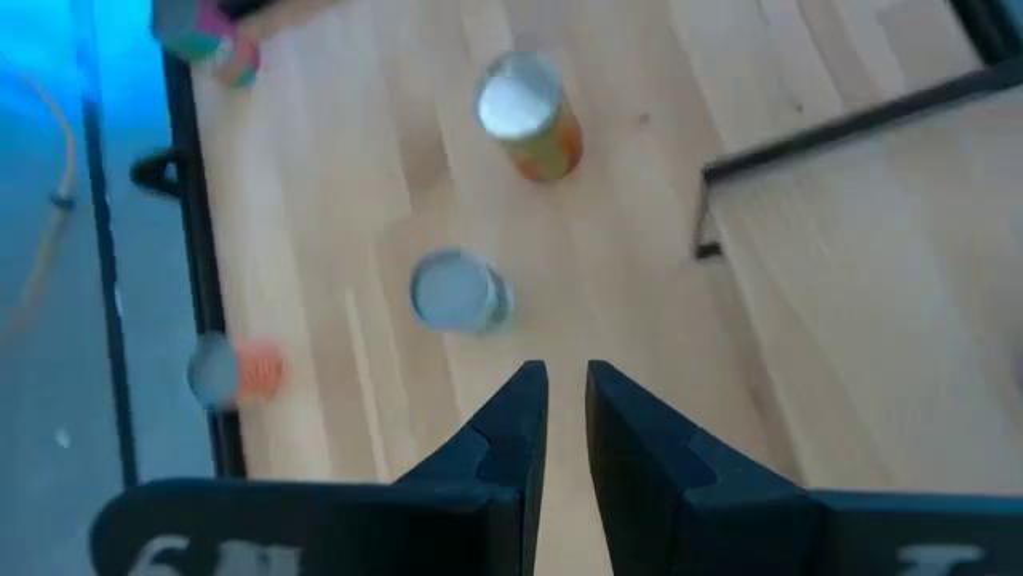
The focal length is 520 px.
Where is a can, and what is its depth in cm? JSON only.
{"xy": [523, 109], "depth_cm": 38.1}
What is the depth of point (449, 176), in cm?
50.4
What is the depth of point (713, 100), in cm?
44.1
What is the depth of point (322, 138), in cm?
55.5
